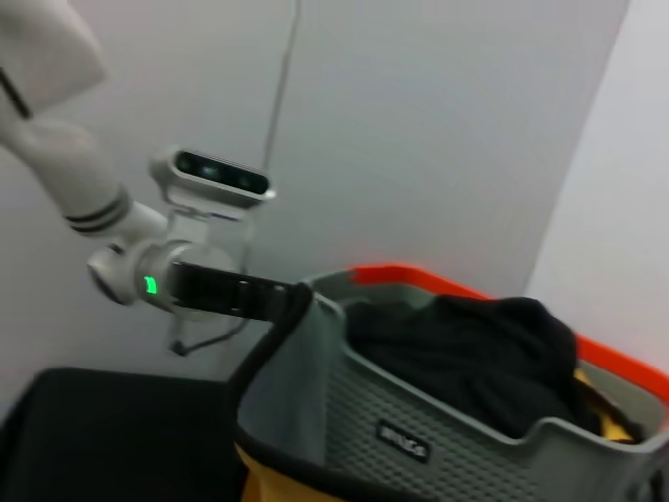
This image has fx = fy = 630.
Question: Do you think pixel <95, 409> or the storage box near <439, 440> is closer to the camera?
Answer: the storage box near <439, 440>

